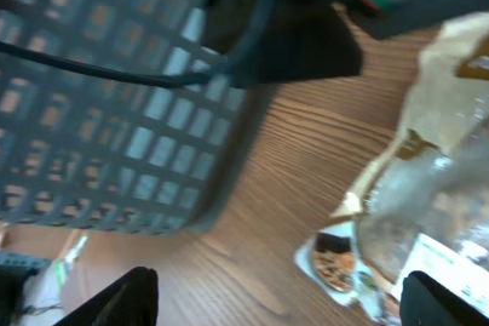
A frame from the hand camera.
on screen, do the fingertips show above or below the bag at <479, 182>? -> below
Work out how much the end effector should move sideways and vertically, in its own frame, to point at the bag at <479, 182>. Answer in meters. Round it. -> 0.11 to the right, 0.04 down
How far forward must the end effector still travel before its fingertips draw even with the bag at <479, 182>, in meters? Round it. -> 0.12
